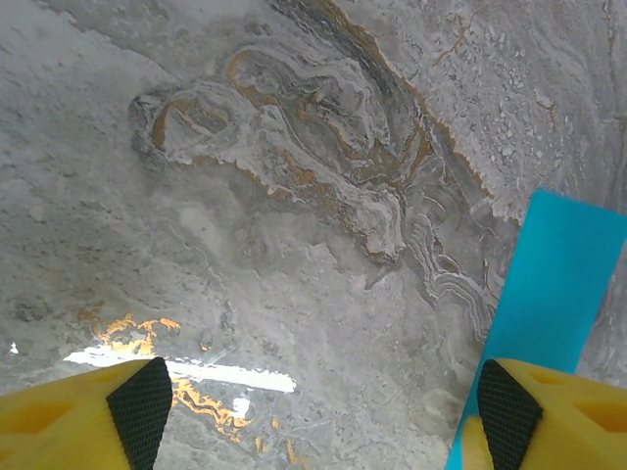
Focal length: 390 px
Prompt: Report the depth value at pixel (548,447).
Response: around 66 millimetres

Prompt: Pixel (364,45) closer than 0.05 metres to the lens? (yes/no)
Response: no

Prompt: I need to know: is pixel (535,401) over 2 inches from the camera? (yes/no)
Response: yes

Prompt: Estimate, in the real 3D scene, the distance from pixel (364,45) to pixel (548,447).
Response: around 117 millimetres

